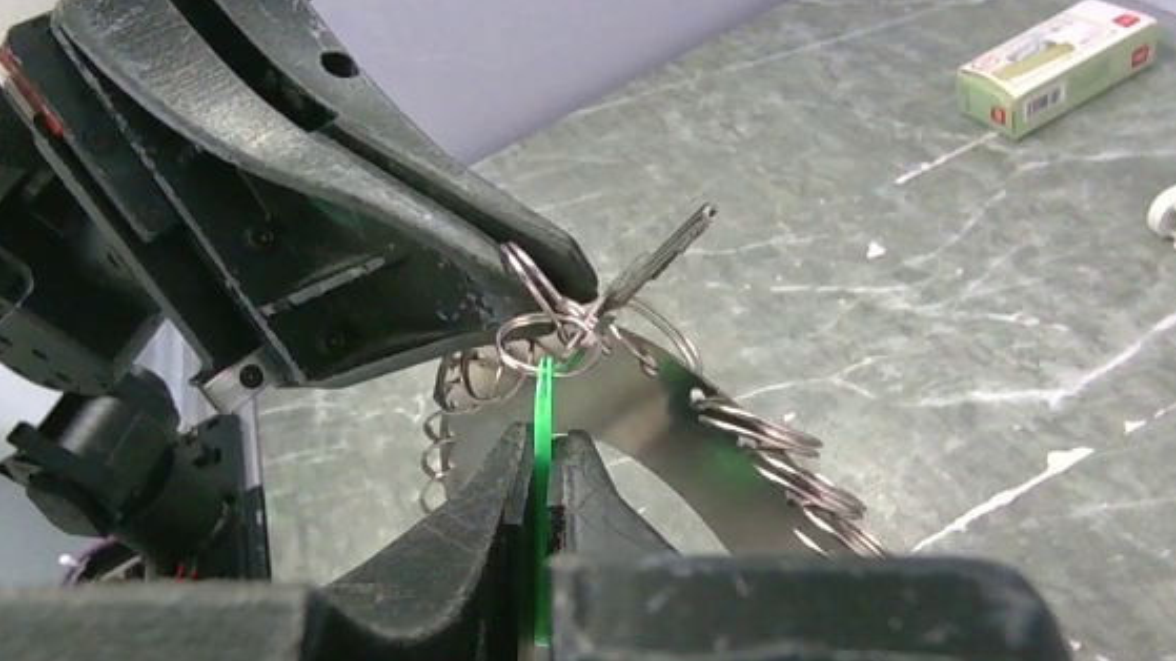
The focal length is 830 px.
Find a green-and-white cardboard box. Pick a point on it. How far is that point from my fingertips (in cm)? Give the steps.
Where the fingertips would meet: pixel (566, 435), depth ≈ 14.9 cm
Green-and-white cardboard box: pixel (1099, 43), depth ≈ 53.0 cm
Ahead = object depth − fingertip depth = 53.0 − 14.9 = 38.1 cm
Right of the fingertips ≈ 33.7 cm
Down from the fingertips ≈ -21.0 cm
Straight-line distance = √(ahead² + right² + down²) = √(38.1² + 33.7² + (-21.0)²) = 55.0 cm
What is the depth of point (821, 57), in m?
0.68
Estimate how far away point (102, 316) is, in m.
0.30
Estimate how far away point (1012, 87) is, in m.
0.53
